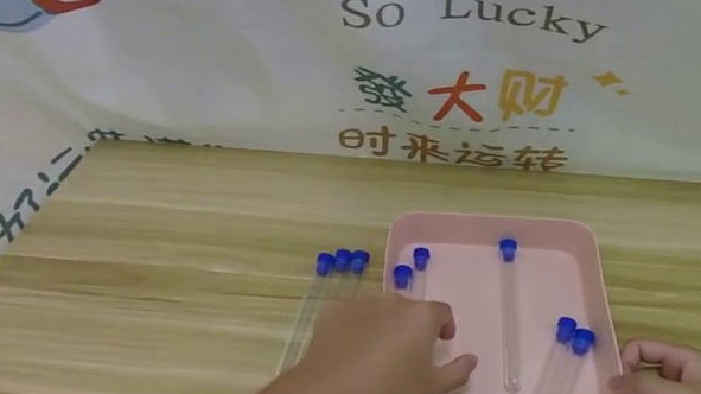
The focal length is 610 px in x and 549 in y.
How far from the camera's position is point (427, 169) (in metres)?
0.681

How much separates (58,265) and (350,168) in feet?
0.985

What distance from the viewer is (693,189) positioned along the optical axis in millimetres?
619

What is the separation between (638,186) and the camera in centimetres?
63.1

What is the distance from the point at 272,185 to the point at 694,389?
45.1 cm

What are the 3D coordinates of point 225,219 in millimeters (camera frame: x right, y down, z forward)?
(-124, 24, 639)

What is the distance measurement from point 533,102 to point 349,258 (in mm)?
238

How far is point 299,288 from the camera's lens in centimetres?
56.0

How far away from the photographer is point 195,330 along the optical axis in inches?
21.19

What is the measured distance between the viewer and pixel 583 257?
0.558 m

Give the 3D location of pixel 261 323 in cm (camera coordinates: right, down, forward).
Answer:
(-7.3, 11.9, 53.8)

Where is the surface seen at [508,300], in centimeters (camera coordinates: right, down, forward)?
(13.9, 10.0, 52.9)

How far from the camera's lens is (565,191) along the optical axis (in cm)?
63.7

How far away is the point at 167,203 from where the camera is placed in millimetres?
662

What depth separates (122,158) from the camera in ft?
2.374
